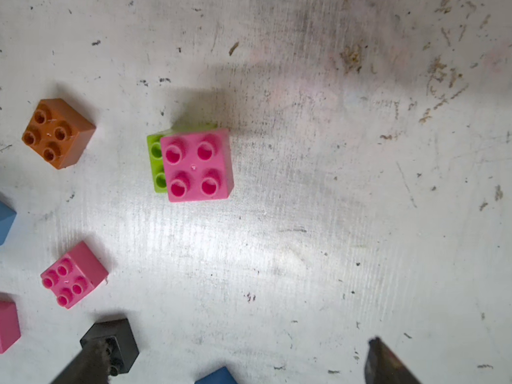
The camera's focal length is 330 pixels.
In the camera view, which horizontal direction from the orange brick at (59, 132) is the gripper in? Right.
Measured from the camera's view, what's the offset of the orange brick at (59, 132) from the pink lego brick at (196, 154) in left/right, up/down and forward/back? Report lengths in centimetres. Left: 9.5 centimeters, then up: 1.7 centimeters, then forward: 5.0 centimeters.
